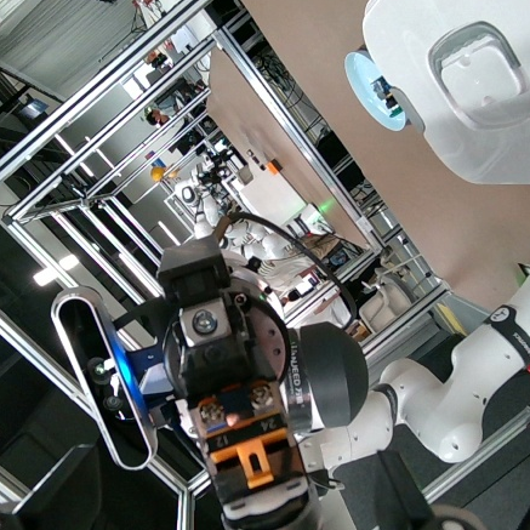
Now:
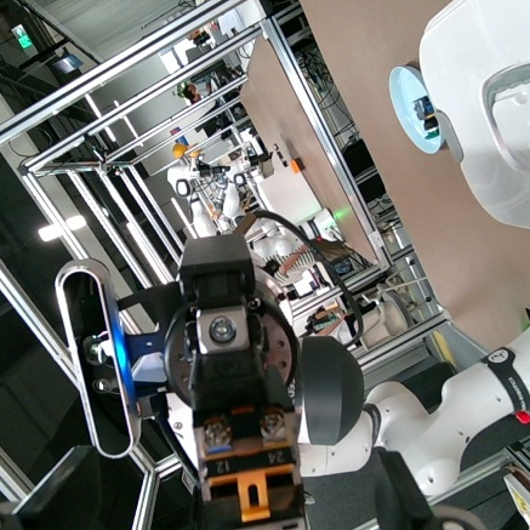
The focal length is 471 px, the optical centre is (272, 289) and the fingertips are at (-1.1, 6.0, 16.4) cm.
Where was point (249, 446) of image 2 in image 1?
[243, 418]
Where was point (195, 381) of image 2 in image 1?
[185, 370]
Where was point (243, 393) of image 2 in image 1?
[229, 372]
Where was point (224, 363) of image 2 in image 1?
[212, 351]
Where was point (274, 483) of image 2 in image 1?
[272, 449]
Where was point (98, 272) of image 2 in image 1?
[90, 297]
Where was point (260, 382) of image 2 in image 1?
[242, 360]
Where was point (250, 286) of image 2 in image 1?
[225, 279]
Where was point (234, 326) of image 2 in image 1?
[215, 317]
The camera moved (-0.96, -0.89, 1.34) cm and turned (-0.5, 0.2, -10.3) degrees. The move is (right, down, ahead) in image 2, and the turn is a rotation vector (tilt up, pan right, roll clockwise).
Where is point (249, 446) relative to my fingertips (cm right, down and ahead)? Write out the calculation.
Match in image 1: (243, 418)
Lens distortion: small
With the camera's turn undone = (243, 418) rotated by (0.5, -0.2, 10.3) degrees = (219, 406)
Shift in y = 406 - 446 = -40 px
Pixels from centre = 406 - 289 = 117 px
Depth = (focal length * move down - pixels from centre * move ahead) / shift = (471 * (-0.89) - 117 * 1.34) / (-40) = (-419.19 - 156.78) / (-40) = -575.97 / (-40) = 14.4 cm
Right of the camera = (x - centre x) * depth / focal length = (249 - 272) * 14.4 / 471 = -0.7 cm
Down from the camera = (y - centre y) * depth / focal length = (446 - 289) * 14.4 / 471 = 4.8 cm
From the fingertips = (right, down, depth) - fingertips = (-0.7, 4.8, 14.4) - (-1.1, 6.0, 16.4) = (0.4, -1.2, -2.0) cm
Between the fingers? maybe
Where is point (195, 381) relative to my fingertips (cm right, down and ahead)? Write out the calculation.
Match in image 1: (185, 370)
Lens distortion: small
With the camera's turn undone = (185, 370) rotated by (0.5, -0.2, 10.3) degrees = (171, 349)
Shift in y = 349 - 381 = -32 px
Pixels from centre = 349 - 289 = 60 px
Depth = (focal length * move down - pixels from centre * move ahead) / shift = (471 * (-0.89) - 60 * 1.34) / (-32) = (-419.19 - 80.4) / (-32) = -499.59 / (-32) = 15.6 cm
Right of the camera = (x - centre x) * depth / focal length = (195 - 272) * 15.6 / 471 = -2.6 cm
Down from the camera = (y - centre y) * depth / focal length = (381 - 289) * 15.6 / 471 = 3.0 cm
From the fingertips = (right, down, depth) - fingertips = (-2.6, 3.0, 15.6) - (-1.1, 6.0, 16.4) = (-1.5, -3.0, -0.8) cm
Between the fingers? no
